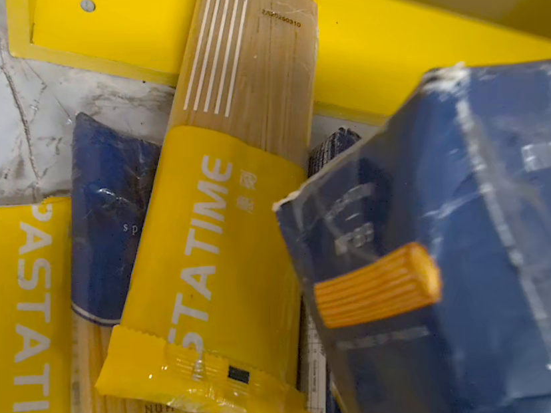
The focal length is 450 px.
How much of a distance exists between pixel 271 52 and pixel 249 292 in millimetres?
145

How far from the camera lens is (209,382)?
0.582ft

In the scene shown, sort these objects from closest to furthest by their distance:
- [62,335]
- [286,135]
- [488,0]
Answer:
[62,335] → [286,135] → [488,0]

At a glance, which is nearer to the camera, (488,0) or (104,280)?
(104,280)

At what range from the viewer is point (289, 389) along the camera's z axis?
0.200 meters

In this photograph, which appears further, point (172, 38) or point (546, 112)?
point (172, 38)

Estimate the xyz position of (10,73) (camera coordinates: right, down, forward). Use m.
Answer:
(-0.155, -0.074, 0.239)

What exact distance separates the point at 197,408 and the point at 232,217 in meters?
0.082

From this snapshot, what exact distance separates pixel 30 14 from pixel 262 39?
0.135 metres

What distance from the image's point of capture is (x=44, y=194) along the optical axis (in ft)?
0.738

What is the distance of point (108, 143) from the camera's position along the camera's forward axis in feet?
0.717

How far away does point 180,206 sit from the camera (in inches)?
8.12

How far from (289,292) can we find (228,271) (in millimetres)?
35

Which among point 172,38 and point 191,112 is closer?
point 191,112

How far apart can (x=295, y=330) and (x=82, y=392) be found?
102mm

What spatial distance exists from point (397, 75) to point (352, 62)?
0.039 metres

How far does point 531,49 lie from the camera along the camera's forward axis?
1.530 feet

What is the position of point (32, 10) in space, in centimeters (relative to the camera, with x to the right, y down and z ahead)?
(-13.8, -10.4, 23.7)

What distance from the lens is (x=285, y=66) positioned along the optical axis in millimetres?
282

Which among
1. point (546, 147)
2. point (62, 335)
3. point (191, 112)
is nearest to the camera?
point (546, 147)

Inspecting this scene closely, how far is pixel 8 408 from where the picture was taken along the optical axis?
16.1 centimetres

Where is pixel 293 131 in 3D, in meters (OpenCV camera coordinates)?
(0.007, -0.038, 0.264)

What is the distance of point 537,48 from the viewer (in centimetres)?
47.0
